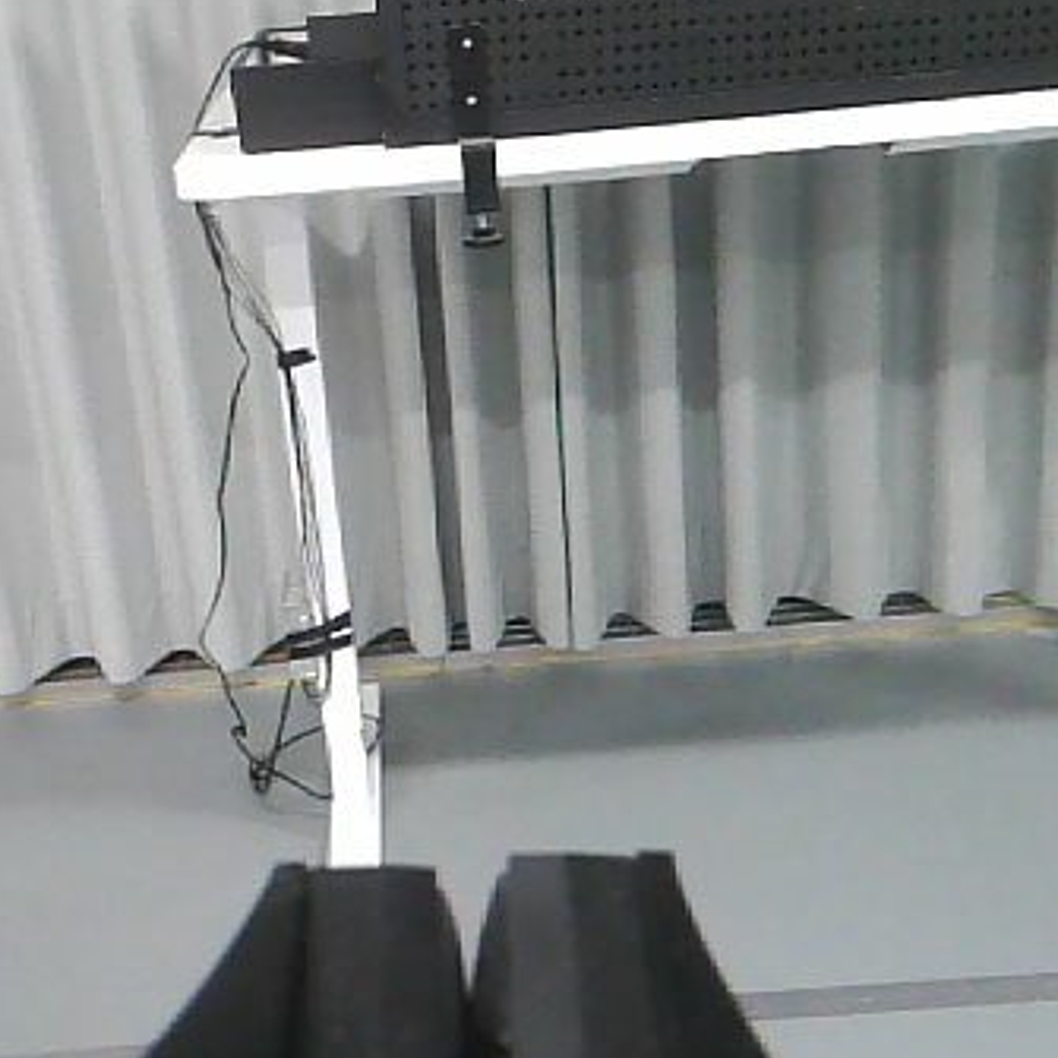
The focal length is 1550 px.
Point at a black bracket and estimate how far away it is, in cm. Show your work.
Location: (465, 39)
Edge pixels: (465, 25), (486, 246)
Apparent size = sqrt((486 - 465)**2 + (246 - 25)**2) = 222 px
Real size ~ 17.9 cm
Depth = focal length * real size / apparent size = 1550 * 17.9 / 222 = 125.0 cm
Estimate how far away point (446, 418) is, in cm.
213.6
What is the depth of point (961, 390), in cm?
214.5
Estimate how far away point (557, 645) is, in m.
2.262
